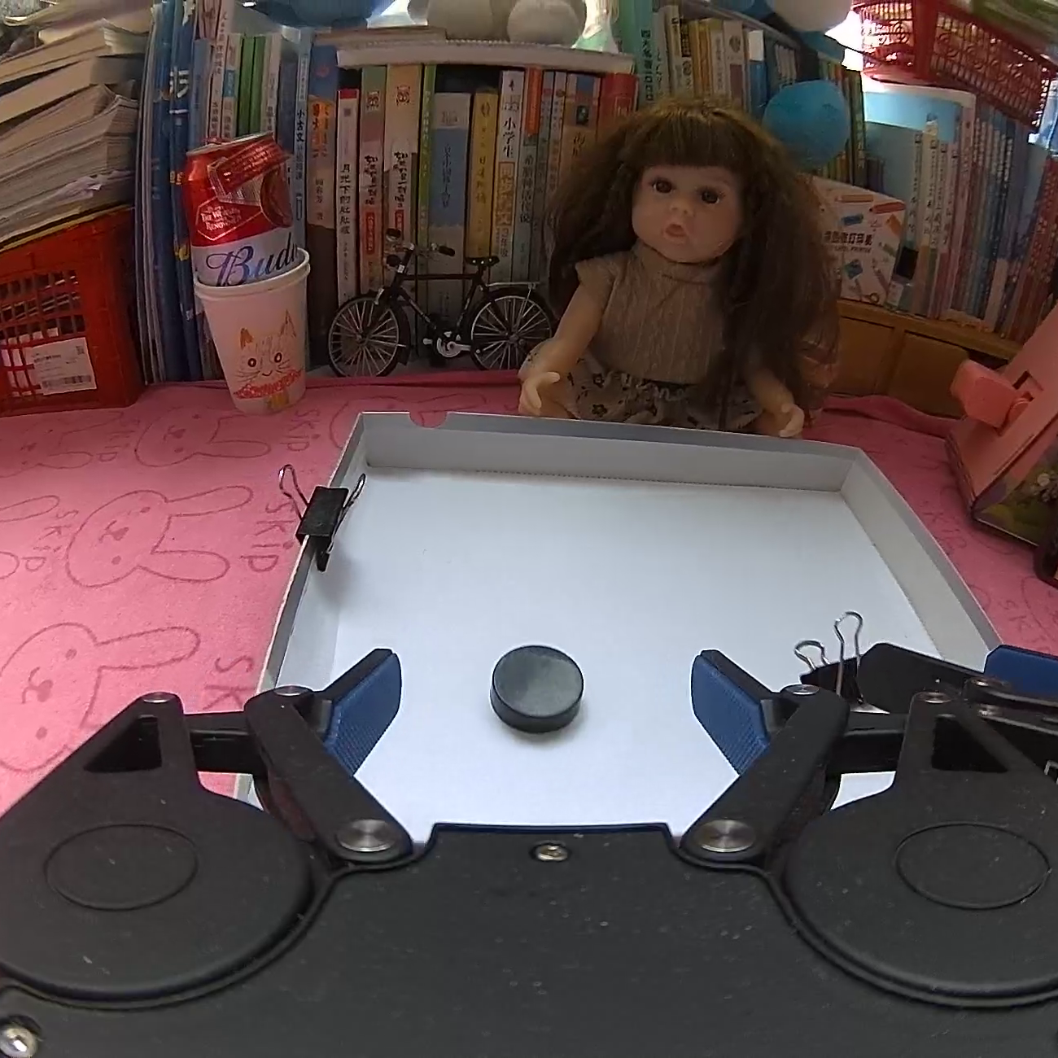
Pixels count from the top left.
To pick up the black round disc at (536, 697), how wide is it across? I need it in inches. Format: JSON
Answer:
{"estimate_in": 1.3}
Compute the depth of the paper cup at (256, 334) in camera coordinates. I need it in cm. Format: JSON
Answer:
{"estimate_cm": 33.9}
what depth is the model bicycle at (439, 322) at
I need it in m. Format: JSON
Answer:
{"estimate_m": 0.438}
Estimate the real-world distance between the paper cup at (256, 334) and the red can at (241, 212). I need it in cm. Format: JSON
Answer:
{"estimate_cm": 8.0}
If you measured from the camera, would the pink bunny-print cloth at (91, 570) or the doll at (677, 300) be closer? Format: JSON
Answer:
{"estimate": "pink bunny-print cloth"}
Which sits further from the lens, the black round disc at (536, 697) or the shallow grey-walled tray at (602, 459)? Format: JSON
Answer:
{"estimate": "shallow grey-walled tray"}
